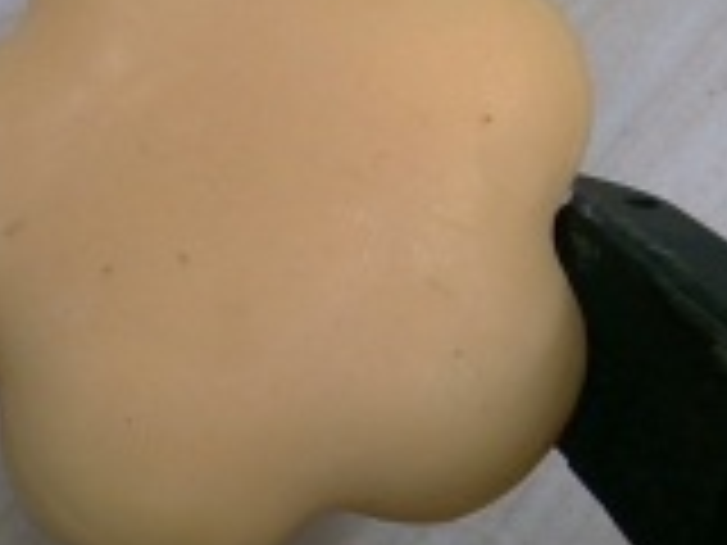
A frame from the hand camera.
the point at 47,11 range from camera: 82 mm
the point at 661,497 z-depth: 87 mm
camera-to-point at 347,342 distance: 80 mm
estimated depth of the point at 715,361: 80 mm
